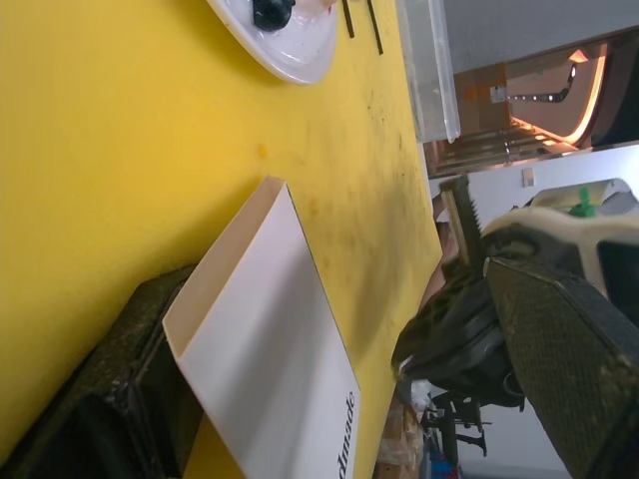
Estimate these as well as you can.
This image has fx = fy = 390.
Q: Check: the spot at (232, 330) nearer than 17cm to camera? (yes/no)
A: Yes
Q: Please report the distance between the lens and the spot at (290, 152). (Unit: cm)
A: 14cm
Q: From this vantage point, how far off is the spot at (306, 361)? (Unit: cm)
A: 10cm
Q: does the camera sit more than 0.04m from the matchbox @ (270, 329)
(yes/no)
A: Yes
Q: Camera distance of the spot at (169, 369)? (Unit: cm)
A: 6cm
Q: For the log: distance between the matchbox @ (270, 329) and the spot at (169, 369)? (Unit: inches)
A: 1in
